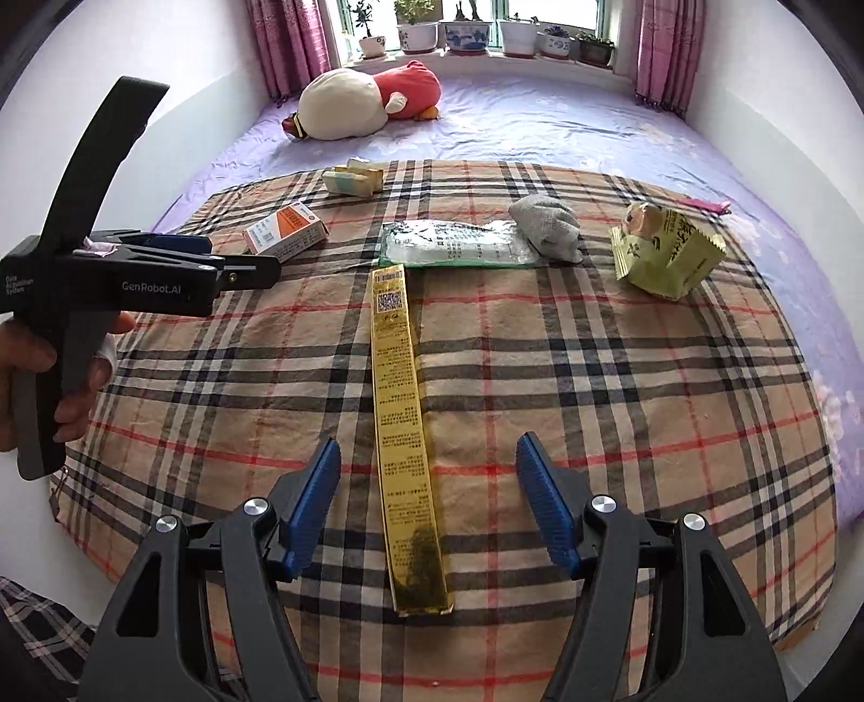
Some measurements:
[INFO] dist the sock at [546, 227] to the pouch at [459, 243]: 0.050m
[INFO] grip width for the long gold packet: 0.018m
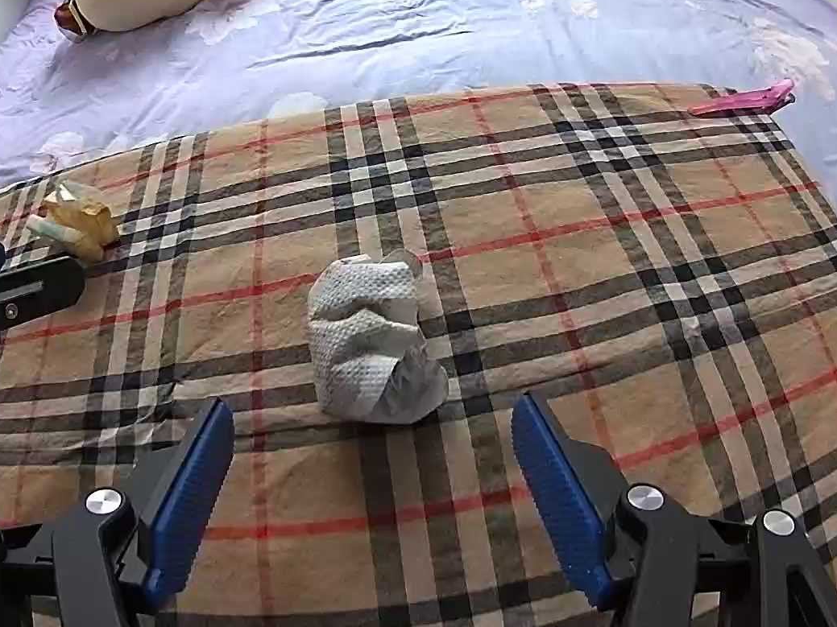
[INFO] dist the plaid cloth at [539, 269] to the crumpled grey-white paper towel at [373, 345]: 0.070m
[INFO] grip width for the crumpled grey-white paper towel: 0.032m
